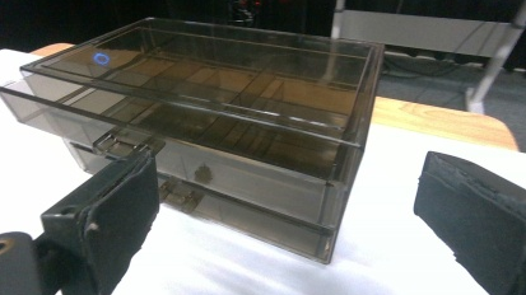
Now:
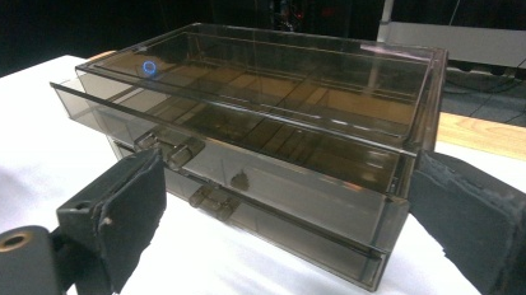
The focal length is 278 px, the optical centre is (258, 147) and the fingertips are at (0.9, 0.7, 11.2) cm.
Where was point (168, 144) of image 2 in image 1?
[128, 144]
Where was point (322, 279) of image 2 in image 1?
[284, 258]
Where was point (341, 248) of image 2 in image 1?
[298, 229]
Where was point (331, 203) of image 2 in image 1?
[285, 190]
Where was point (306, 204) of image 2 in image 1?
[264, 192]
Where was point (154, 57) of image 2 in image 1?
[107, 54]
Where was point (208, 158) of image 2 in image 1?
[169, 155]
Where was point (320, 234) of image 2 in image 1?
[278, 218]
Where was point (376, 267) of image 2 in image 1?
[328, 243]
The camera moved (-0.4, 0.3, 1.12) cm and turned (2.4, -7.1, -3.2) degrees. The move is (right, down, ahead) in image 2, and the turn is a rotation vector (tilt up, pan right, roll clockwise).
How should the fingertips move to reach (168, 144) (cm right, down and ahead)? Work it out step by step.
In image 1: (128, 144)
Lens distortion: small
With the camera's turn undone = (128, 144) rotated by (-2.4, 7.1, 3.2) degrees = (168, 150)
Shift in y = 150 - 144 = 6 px, too small to triangulate
Depth by eye ~ 15.1 cm
Right of the camera = (x - centre x) * depth / focal length = (168 - 258) * 15.1 / 278 = -4.9 cm
Down from the camera = (y - centre y) * depth / focal length = (144 - 147) * 15.1 / 278 = -0.2 cm
From the fingertips = (right, down, depth) - fingertips = (-4.9, -0.2, 15.1) - (0.9, 0.7, 11.2) = (-5.8, -0.9, 3.9) cm
Between the fingers? no
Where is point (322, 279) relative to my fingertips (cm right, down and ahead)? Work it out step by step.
In image 1: (284, 258)
Lens distortion: small
With the camera's turn undone = (284, 258) rotated by (-2.4, 7.1, 3.2) degrees = (313, 276)
Shift in x = 313 - 322 = -9 px, too small to triangulate
Depth by eye ~ 17.0 cm
Right of the camera ~ 4.0 cm
Down from the camera ~ 8.2 cm
From the fingertips = (right, down, depth) - fingertips = (4.0, 8.2, 17.0) - (0.9, 0.7, 11.2) = (3.1, 7.5, 5.8) cm
Between the fingers? no
